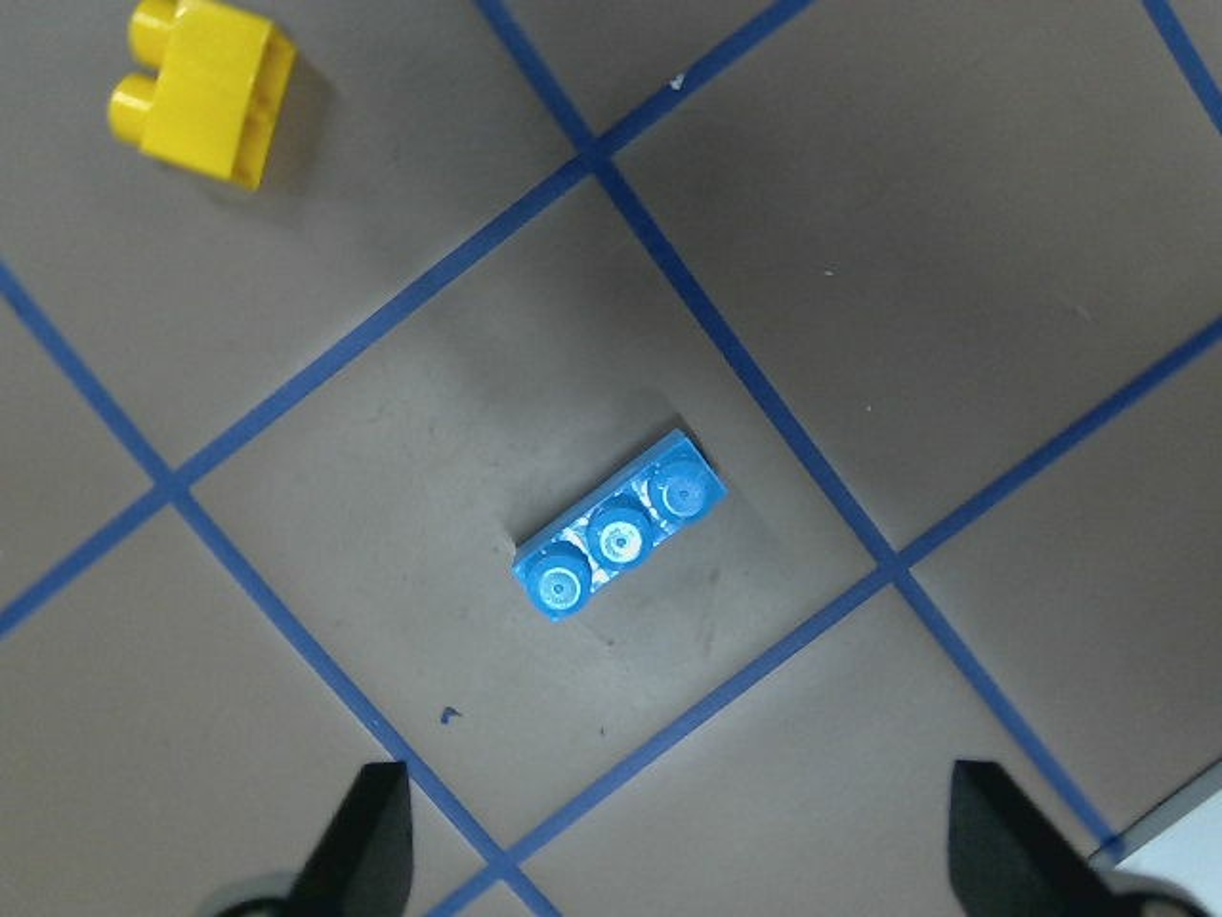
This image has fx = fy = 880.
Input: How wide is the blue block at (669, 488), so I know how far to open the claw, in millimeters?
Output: Around 38 millimetres across.
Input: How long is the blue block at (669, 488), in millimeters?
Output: Somewhere around 97 millimetres.
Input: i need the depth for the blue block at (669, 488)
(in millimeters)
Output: It's about 384 millimetres away.
